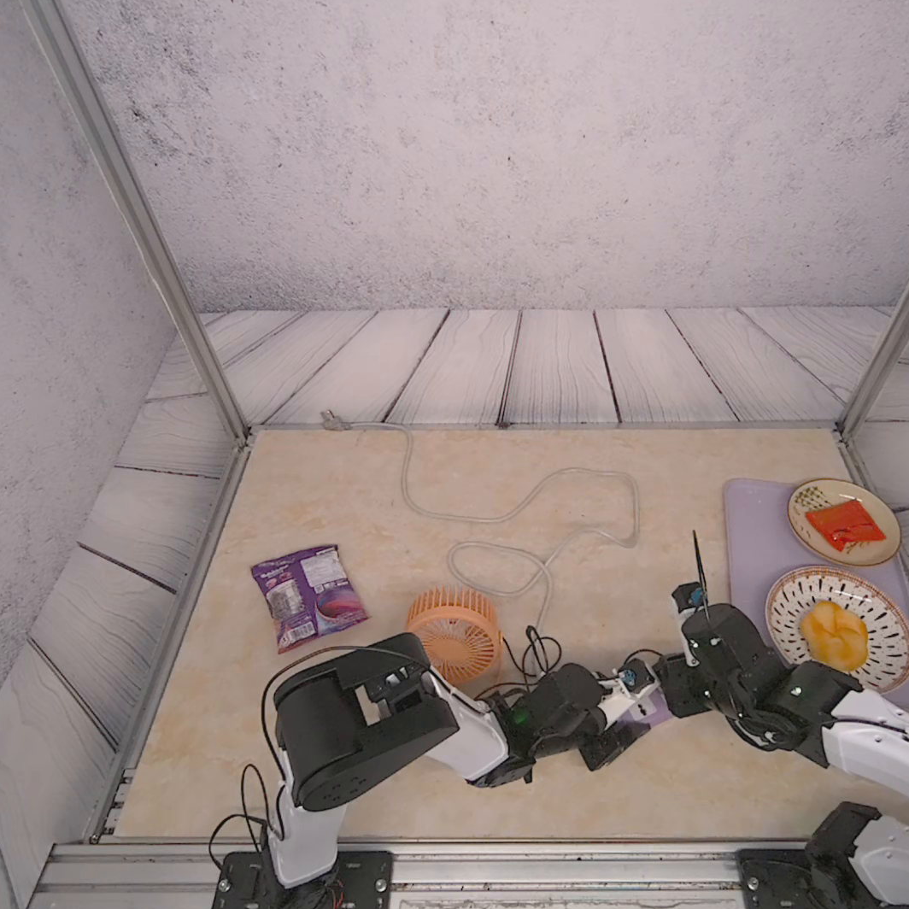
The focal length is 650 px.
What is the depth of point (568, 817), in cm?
79.8
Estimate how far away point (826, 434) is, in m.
1.234
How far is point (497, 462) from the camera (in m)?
1.191
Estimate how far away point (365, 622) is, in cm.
96.8
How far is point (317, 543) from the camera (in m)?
1.055
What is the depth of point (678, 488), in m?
1.137
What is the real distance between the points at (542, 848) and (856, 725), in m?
0.416
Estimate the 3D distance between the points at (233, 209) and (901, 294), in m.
1.054
